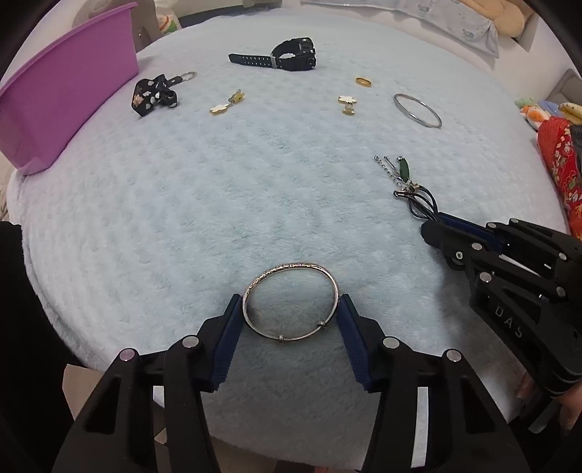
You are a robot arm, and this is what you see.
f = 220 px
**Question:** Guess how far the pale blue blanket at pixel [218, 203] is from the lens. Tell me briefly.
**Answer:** The depth of the pale blue blanket at pixel [218, 203] is 13.8 centimeters.

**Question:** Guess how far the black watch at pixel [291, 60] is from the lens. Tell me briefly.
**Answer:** The depth of the black watch at pixel [291, 60] is 22.5 centimeters.

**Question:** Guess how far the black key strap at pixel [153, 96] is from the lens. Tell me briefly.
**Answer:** The depth of the black key strap at pixel [153, 96] is 18.1 centimeters.

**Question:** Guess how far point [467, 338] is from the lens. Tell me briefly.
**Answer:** The depth of point [467, 338] is 10.5 centimeters.

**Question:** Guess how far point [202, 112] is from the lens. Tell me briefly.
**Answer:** The depth of point [202, 112] is 18.6 centimeters.

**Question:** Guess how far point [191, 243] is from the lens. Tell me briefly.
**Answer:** The depth of point [191, 243] is 12.6 centimeters.

